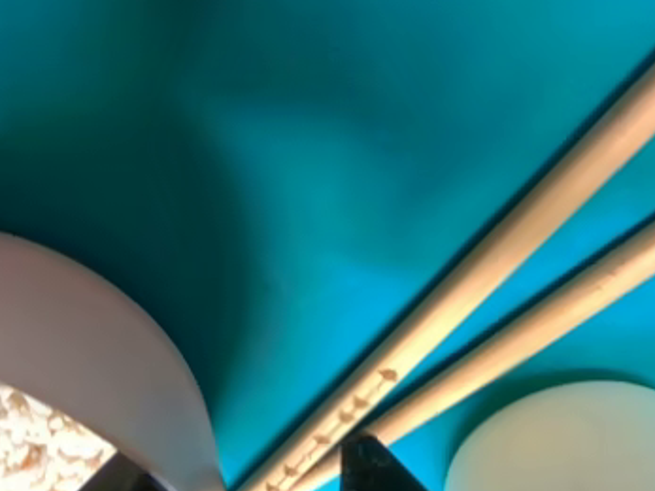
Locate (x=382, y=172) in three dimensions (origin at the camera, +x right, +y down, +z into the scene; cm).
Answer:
(0.9, -1.3, 11.0)

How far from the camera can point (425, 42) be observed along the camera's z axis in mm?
100

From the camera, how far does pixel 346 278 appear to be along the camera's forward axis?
0.120m

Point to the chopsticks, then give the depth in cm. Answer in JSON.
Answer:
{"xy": [591, 289], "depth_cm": 12.3}

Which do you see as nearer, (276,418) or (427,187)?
(427,187)

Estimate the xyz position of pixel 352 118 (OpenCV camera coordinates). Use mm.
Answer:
(4, -22, 105)

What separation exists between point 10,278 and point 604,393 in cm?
11.6

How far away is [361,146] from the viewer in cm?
10.7

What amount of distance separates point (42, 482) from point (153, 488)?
4.8 cm

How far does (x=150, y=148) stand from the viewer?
104 millimetres

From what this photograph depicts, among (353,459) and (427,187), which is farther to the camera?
(427,187)

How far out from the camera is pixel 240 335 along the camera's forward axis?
0.408 ft

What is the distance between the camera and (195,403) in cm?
10.8

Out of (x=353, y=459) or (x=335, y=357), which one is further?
(x=335, y=357)

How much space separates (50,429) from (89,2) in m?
0.075

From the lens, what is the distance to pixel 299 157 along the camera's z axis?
0.352 ft

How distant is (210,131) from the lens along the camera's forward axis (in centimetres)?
10.4

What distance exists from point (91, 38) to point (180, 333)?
59mm
